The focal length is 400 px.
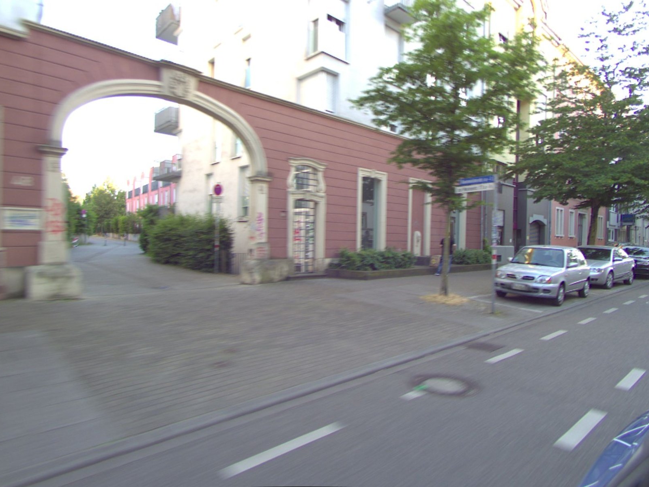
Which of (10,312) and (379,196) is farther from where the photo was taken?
(379,196)

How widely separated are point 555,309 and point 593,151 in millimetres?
11407

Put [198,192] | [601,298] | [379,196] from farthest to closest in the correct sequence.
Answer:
[198,192]
[379,196]
[601,298]

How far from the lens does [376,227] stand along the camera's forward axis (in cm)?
1623

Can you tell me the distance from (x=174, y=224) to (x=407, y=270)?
31.5 feet

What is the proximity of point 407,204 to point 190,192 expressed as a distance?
11256mm

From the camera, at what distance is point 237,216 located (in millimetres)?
17437

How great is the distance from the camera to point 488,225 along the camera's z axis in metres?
22.0

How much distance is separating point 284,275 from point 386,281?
3.16 m

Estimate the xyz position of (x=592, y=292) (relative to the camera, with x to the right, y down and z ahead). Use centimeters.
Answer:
(802, 142, 1254)

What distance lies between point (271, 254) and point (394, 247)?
5.09 meters

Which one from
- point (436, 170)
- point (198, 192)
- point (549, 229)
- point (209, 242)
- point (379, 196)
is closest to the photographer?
point (436, 170)

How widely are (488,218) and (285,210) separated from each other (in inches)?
538

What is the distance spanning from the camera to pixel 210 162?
63.0ft

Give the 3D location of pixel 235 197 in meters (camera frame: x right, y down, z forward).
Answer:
(-3.95, -1.97, 17.60)

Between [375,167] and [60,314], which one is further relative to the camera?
[375,167]

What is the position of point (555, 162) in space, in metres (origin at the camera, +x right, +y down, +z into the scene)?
(9.81, -3.34, 17.67)

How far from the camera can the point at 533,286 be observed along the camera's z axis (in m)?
10.1

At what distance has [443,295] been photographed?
1002 centimetres

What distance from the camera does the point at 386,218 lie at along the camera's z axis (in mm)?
16032

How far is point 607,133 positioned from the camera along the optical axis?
57.1 feet

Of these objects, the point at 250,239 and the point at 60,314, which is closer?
the point at 60,314

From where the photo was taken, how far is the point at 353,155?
48.1 ft
